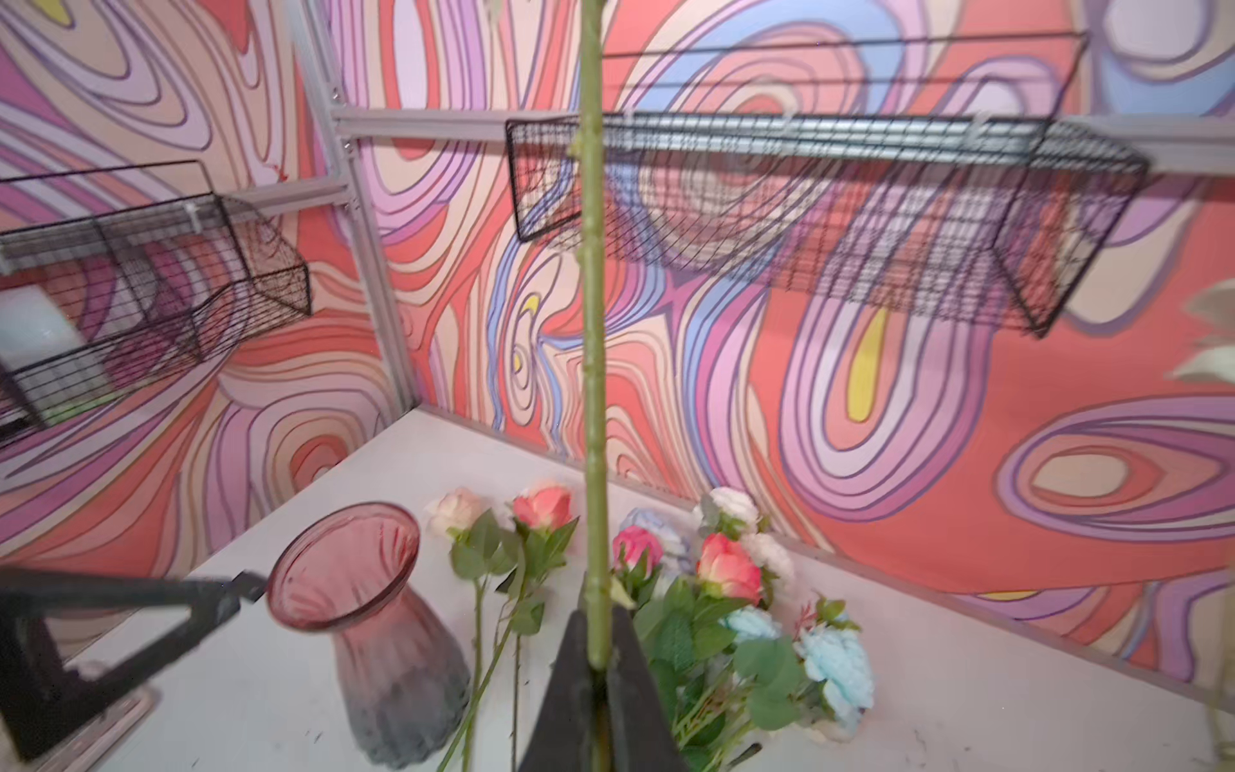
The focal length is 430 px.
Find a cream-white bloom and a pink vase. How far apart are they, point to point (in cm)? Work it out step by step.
Cream-white bloom: pixel (765, 551), depth ~ 48.7 cm
Pink vase: pixel (341, 590), depth ~ 34.0 cm
Difference across the image ~ 39.4 cm
Depth difference = 48.7 - 34.0 = 14.7 cm
Straight-line distance = sqrt(difference across the image**2 + depth difference**2) = sqrt(39.4**2 + 14.7**2) = 42.1 cm
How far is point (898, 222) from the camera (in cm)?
40.4
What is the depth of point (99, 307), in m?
0.47
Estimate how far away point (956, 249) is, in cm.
39.3
